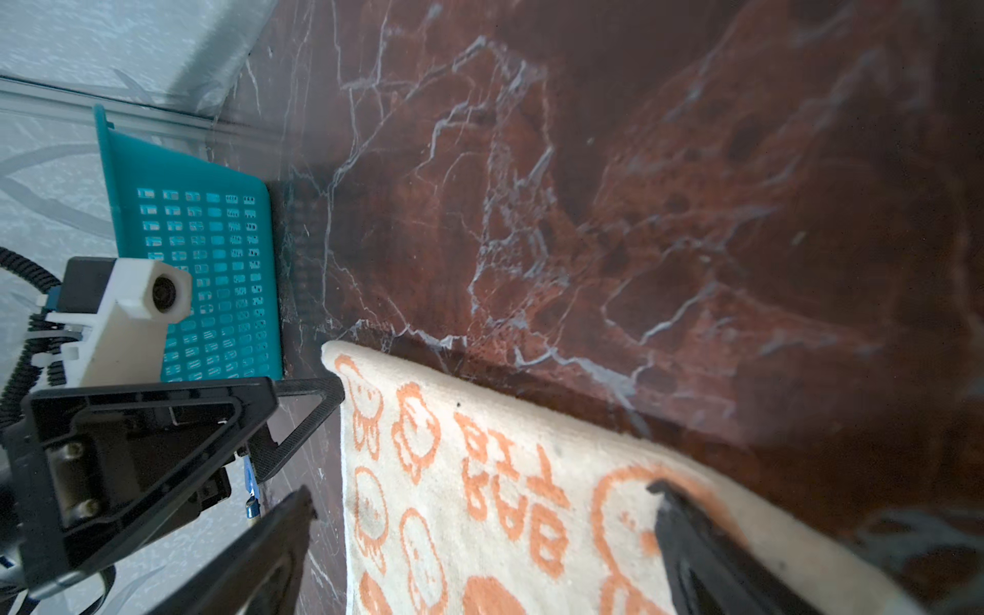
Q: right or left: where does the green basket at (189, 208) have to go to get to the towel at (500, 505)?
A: Right.
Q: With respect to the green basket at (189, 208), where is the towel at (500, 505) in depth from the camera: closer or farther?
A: Closer.
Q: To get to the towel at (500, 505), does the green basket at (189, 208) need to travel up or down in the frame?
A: Down.
